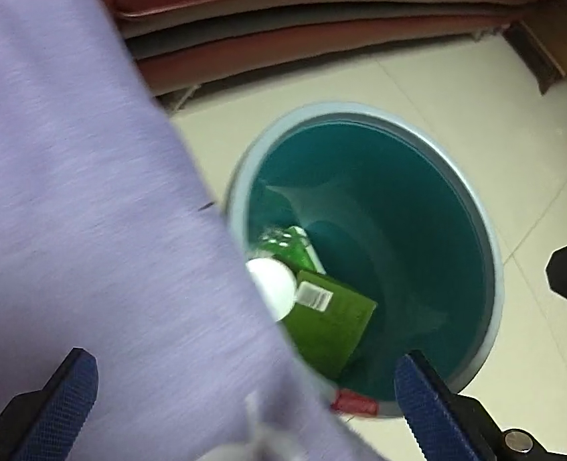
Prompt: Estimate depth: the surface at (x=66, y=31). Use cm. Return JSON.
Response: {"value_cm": 17.7}

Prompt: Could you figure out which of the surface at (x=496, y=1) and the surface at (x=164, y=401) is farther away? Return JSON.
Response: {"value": "surface at (x=496, y=1)"}

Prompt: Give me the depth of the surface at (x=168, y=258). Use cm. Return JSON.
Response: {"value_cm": 15.5}

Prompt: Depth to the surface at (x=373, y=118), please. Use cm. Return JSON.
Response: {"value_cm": 32.2}

